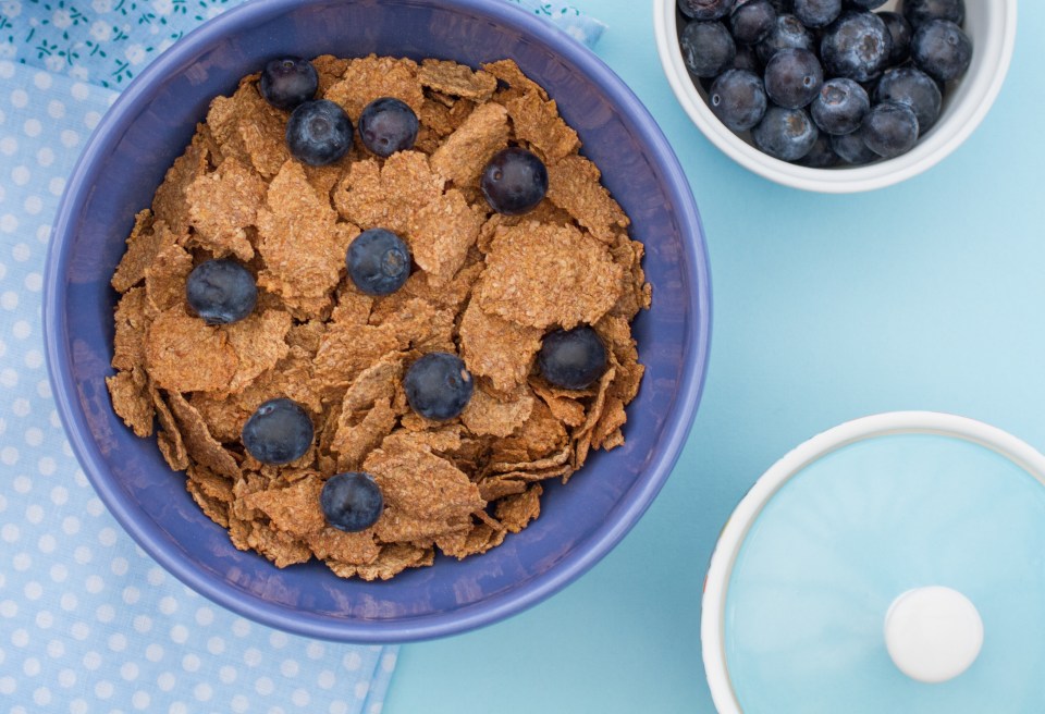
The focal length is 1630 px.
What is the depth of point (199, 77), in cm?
36.1
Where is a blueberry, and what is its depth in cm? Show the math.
Location: (572, 357)
Edge pixels: (537, 365), (605, 351)
Apparent span = √((605 − 537)² + (365 − 351)²) = 69 px
Actual span ≈ 1.6 cm
Distance = focal length × actual span / apparent span = 1630 × 1.6 / 69 = 37.8 cm
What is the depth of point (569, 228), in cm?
37.0
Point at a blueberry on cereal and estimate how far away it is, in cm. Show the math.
Location: (278, 432)
Edge pixels: (244, 446), (308, 418)
Apparent span = √((308 − 244)² + (446 − 418)²) = 70 px
Actual span ≈ 1.5 cm
Distance = focal length × actual span / apparent span = 1630 × 1.5 / 70 = 34.9 cm
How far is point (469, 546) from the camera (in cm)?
37.3
